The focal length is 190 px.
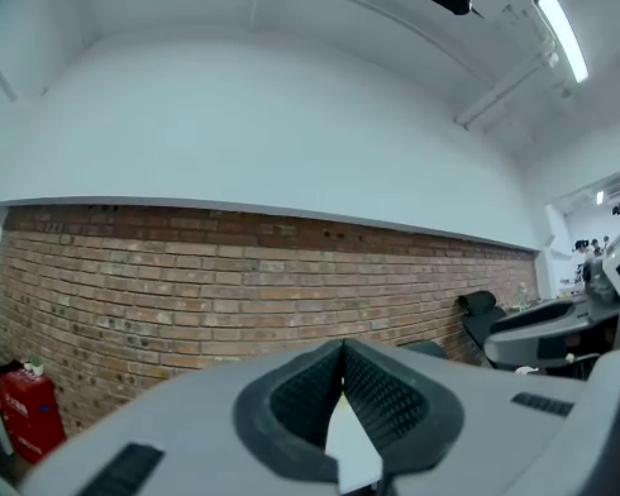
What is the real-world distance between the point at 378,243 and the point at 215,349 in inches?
36.67

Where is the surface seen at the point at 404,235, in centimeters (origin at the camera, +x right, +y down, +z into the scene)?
(56.3, -7.4, 105.5)

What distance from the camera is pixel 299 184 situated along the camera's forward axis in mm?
808

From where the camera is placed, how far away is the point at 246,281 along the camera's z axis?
2.633 ft

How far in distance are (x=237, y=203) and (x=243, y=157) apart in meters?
0.216

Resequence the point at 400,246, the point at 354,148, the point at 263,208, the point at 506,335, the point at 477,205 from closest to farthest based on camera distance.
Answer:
the point at 506,335, the point at 263,208, the point at 354,148, the point at 400,246, the point at 477,205

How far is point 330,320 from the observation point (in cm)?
83.9

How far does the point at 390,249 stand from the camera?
1007 mm

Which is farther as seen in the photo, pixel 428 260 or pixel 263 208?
pixel 428 260

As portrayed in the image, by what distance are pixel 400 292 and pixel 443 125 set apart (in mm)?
1603

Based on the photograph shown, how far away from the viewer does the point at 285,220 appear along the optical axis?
90.5 centimetres

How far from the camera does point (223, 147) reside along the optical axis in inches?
30.10

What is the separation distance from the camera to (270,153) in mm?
810

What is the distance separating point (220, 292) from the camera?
768 mm

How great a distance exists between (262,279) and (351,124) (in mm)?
970

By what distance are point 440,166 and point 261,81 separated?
131.8 cm

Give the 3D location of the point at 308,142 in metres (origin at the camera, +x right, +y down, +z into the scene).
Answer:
(-0.020, -0.519, 0.874)

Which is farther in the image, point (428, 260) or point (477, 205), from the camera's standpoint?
point (477, 205)

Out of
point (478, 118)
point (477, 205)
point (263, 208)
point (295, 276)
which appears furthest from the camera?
point (478, 118)

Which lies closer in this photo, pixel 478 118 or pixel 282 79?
pixel 282 79

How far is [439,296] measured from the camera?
1.021 metres

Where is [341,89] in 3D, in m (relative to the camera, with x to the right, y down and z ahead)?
(0.173, -1.068, 1.050)

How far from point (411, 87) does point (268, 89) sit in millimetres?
1422
